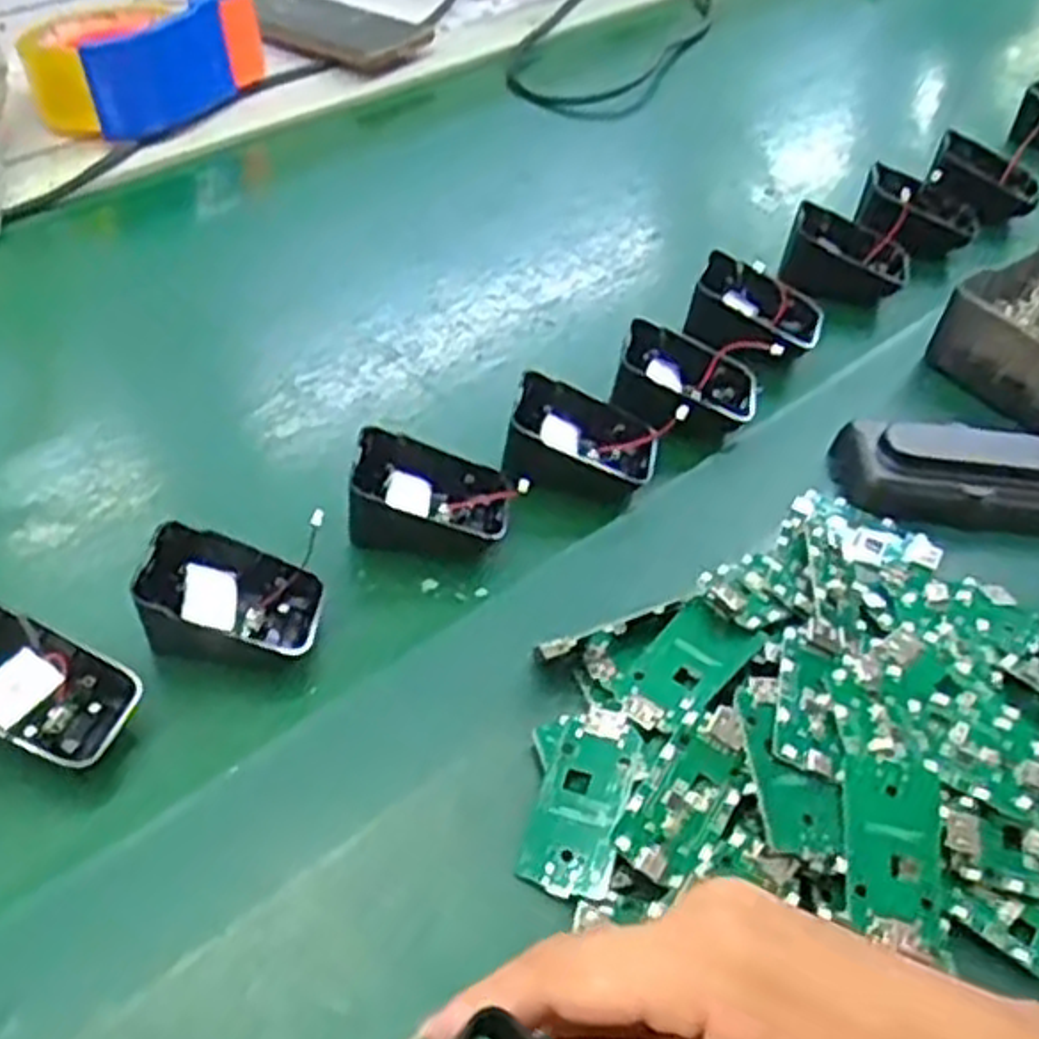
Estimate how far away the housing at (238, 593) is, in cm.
41.8
